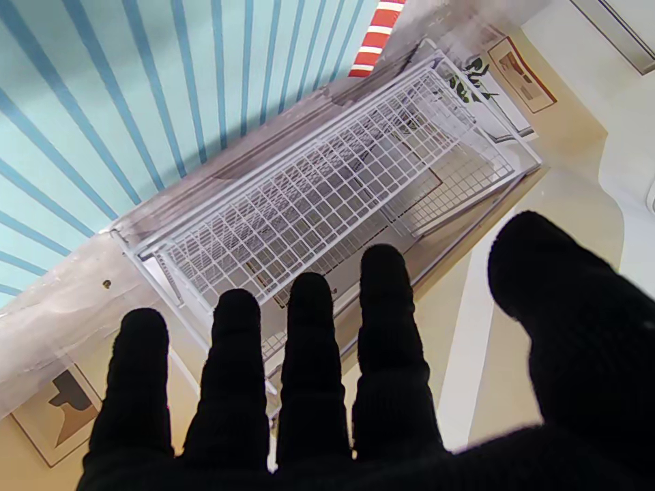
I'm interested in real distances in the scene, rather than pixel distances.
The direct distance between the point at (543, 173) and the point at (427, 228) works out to 9.7 inches.
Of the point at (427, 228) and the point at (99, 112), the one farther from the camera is the point at (427, 228).
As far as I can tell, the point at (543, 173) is 14.3 inches from the camera.
